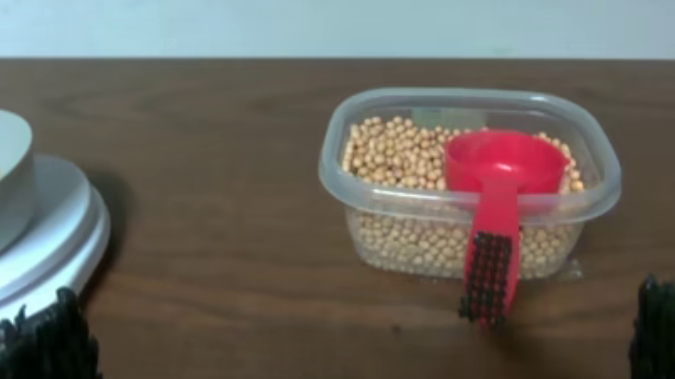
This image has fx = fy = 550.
<question>Between the surface at (412, 208) and the surface at (135, 233), which is further from where the shot was taken?</question>
<answer>surface at (135, 233)</answer>
<question>What distance is the surface at (442, 232) from the camera at (inches)? Leave out the unit.</question>
<answer>11.2</answer>
<question>Find the distance between the surface at (575, 282) and the camera. (Unit: inches) Leave out the unit.</question>
<answer>12.2</answer>
<question>Which of the two, the surface at (674, 66) or the surface at (118, 316), is further from the camera?</question>
<answer>surface at (674, 66)</answer>
